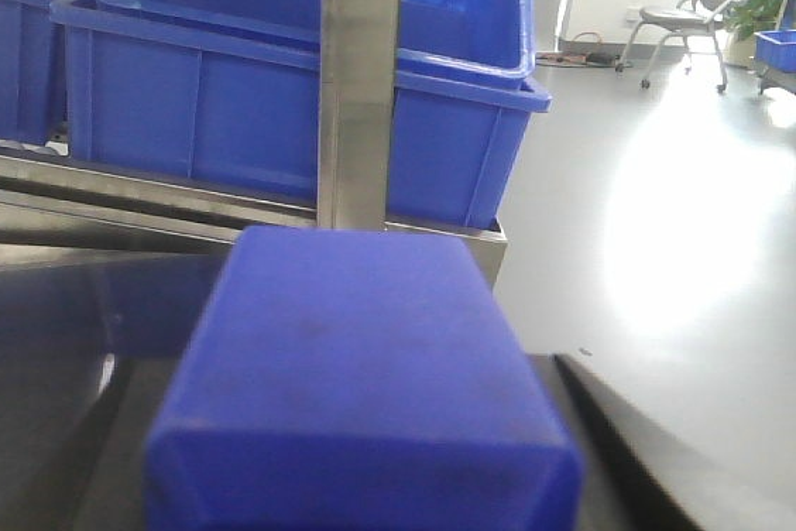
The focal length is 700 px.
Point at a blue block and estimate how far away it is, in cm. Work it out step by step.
Pixel: (359, 421)
Opposite edges: (165, 401), (549, 401)
Apparent span = 549 - 165 = 384 px
Physical span ≈ 4.1 cm
Depth = focal length · physical span / apparent span = 700 · 4.1 / 384 = 7.5 cm
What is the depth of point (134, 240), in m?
0.66
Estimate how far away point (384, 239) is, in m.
0.12
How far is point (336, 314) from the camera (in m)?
0.09
